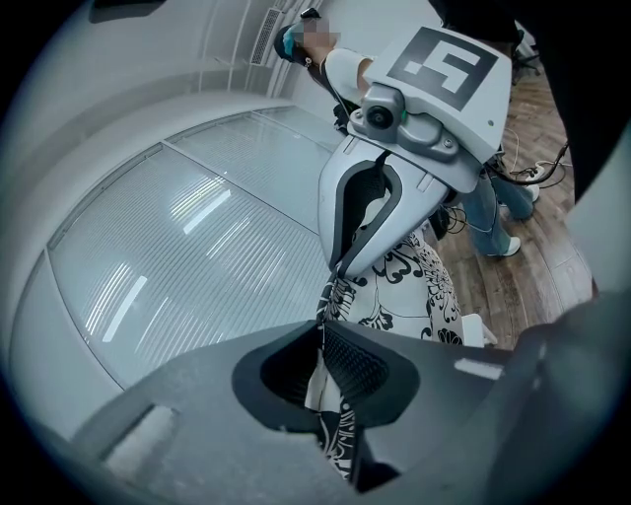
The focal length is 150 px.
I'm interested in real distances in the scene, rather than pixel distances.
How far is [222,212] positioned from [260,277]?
401 millimetres

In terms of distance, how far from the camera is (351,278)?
0.413 ft

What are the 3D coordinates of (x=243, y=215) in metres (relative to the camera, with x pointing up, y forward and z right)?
(0.173, 0.721, -0.388)

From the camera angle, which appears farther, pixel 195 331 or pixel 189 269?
pixel 189 269

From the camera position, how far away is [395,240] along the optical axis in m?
0.103

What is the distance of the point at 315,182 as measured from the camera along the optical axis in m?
1.054

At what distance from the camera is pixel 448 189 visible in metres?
0.084

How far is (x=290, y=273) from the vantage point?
68.6 centimetres

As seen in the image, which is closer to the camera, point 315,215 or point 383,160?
point 383,160

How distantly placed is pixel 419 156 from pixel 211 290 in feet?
2.318

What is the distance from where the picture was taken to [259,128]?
1179 millimetres

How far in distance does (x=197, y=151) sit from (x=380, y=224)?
1.324 m

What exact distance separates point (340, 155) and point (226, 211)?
0.765 m

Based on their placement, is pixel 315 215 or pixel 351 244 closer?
pixel 351 244

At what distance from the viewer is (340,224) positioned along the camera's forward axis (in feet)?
0.404

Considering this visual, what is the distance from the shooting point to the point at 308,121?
1.666 m

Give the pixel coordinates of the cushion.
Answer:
(413,287)

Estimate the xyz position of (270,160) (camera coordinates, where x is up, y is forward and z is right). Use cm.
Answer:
(66.5, 99.5, -34.9)
